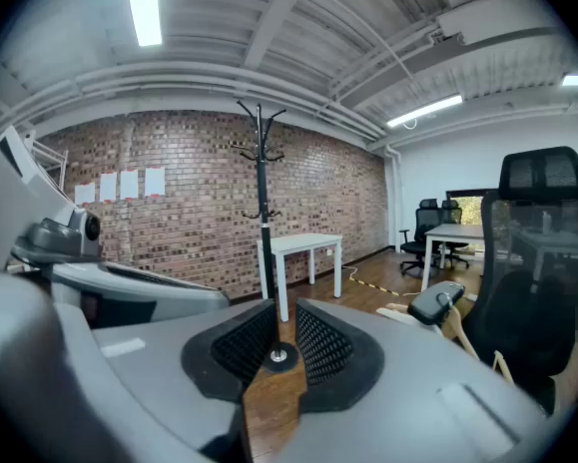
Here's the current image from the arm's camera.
distance camera to the point at <203, 205> (centimetres)	148
distance camera to the point at <176, 142> (centimetres)	126
larger camera distance the point at <232, 149> or the point at <379, 182>	point at <379, 182>
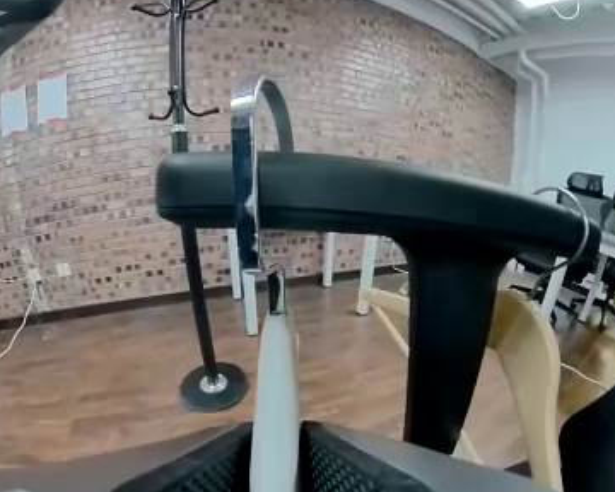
distance camera to the point at <392, 70> (centimetres)	201
distance camera to the point at <82, 105> (centimetres)	122
larger camera distance the point at <325, 407> or the point at <438, 163>	point at <438, 163>
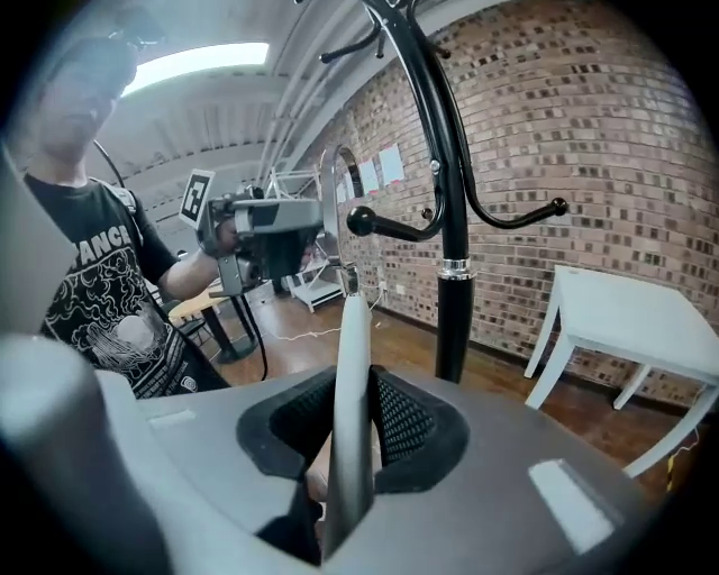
distance camera to the point at <473, 162> (centimetres)	74
distance camera to the point at <406, 210> (centimetres)	127
larger camera distance the point at <345, 179> or the point at <455, 347>	point at <345, 179>
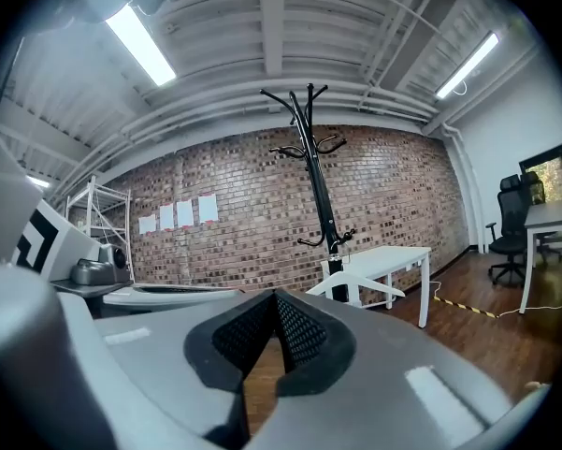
distance camera to the coat rack @ <316, 181> (centimetres)	48
distance camera to the point at <279, 224> (centimetres)	143
